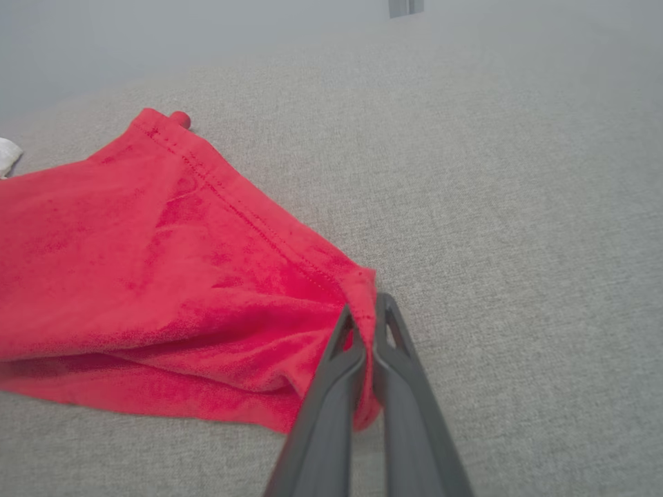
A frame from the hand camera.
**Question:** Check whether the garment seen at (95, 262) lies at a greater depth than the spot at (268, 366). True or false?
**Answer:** true

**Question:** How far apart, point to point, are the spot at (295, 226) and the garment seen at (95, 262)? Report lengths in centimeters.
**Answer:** Somewhere around 9.9 cm.

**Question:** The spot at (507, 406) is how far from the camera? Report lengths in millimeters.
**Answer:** Looks like 108 mm.

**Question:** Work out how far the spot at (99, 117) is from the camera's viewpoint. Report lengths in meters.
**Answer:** I'd estimate 0.318 m.

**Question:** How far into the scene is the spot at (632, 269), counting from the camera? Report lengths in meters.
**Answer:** It's roughly 0.127 m from the lens.

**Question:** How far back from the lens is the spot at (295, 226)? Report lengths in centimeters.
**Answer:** Around 16.3 cm.

